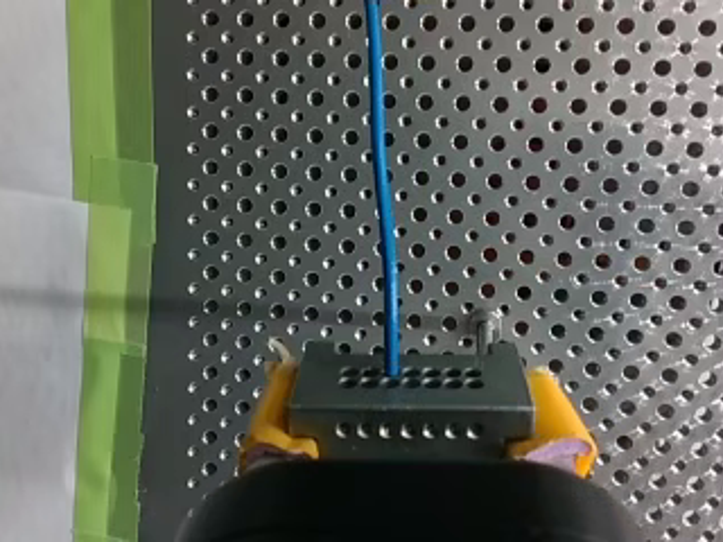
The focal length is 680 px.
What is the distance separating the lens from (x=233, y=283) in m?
0.399

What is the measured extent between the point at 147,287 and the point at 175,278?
18mm

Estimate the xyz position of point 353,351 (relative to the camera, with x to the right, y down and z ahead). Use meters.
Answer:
(-0.005, 0.046, 0.390)

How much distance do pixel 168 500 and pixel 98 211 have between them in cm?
18.0

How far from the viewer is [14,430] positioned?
446mm

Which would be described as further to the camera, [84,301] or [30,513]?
[30,513]

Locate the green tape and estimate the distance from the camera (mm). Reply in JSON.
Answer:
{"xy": [114, 283], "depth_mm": 414}

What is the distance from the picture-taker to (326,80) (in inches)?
14.75

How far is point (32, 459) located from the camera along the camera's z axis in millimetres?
444

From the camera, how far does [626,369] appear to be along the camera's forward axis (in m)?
0.368

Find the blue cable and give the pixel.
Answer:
(382, 170)

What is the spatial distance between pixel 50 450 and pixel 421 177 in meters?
0.288

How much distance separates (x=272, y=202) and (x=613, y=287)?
19.4 cm

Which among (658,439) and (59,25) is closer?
(658,439)

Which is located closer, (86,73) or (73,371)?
(86,73)

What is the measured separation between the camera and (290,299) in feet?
1.295

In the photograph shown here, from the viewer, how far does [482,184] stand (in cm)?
36.6

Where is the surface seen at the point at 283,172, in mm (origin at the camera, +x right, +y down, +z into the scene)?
(-44, -55, 388)

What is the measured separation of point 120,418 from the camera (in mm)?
424
